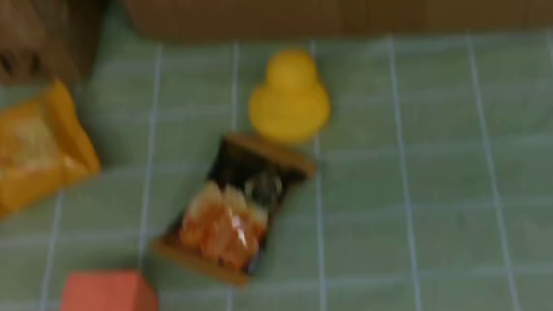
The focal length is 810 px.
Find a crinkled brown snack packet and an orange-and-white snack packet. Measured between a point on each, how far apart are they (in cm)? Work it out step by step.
Crinkled brown snack packet: pixel (216, 237), depth ≈ 42.0 cm
Orange-and-white snack packet: pixel (24, 154), depth ≈ 44.6 cm
Difference in the image plane ≈ 11.6 cm
Depth difference = 44.6 - 42.0 = 2.6 cm
Distance = sqrt(difference in the image plane^2 + depth difference^2) = sqrt(11.6^2 + 2.6^2) = 11.9 cm
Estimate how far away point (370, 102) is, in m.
0.482
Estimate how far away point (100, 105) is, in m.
0.492
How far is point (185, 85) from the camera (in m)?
0.496
